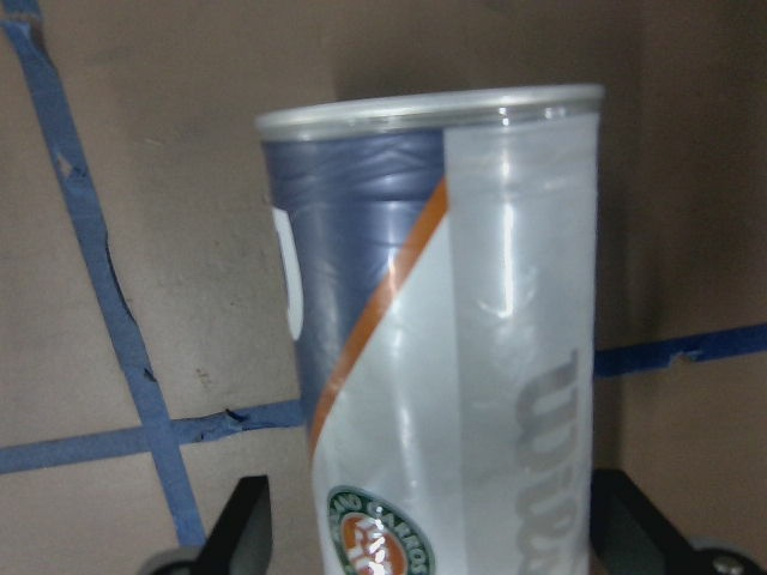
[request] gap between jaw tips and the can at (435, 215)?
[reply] ~91 mm.
